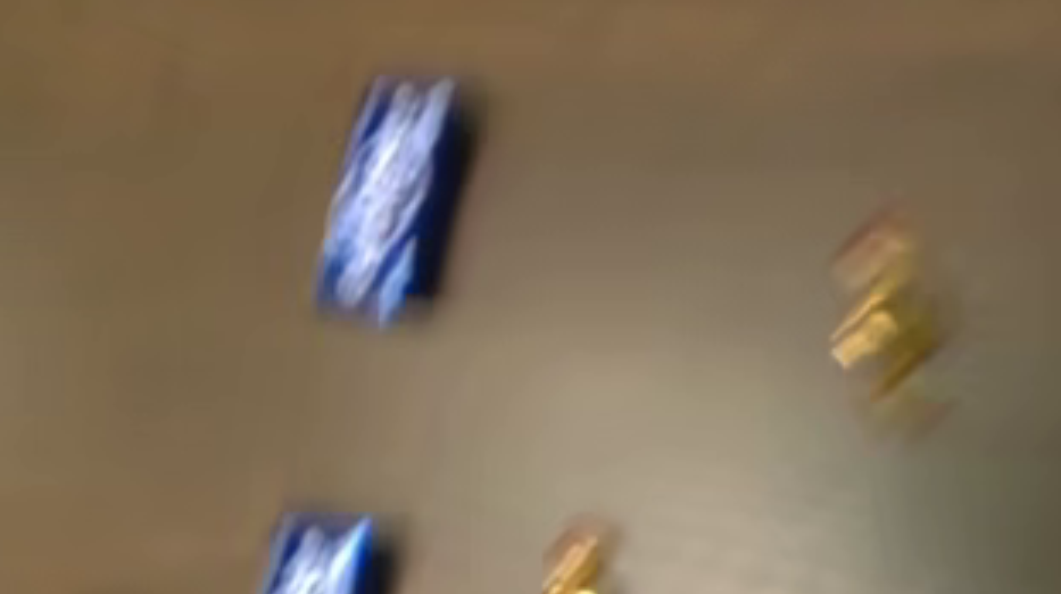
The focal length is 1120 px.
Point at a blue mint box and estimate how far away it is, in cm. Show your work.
Position in the image: (390, 220)
Opposite edges: (366, 319), (426, 81)
Apparent size = √((426 - 366)² + (319 - 81)²) = 245 px
True size ≈ 8.0 cm
Depth = focal length × true size / apparent size = 1120 × 8.0 / 245 = 36.6 cm
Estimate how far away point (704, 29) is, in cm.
35.1
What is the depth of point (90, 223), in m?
0.459
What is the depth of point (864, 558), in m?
0.303
